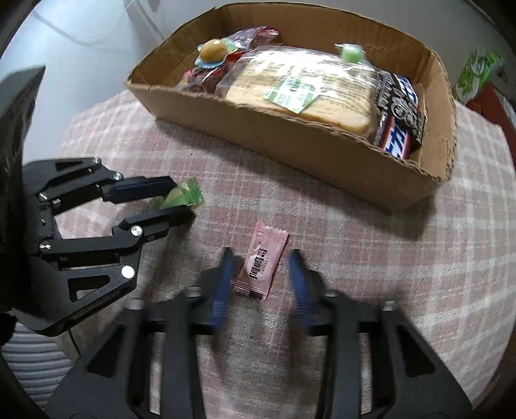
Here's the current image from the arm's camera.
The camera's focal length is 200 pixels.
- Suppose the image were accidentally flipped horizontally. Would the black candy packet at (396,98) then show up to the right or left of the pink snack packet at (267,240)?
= left
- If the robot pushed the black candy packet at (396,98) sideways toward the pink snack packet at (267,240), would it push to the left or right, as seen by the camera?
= left
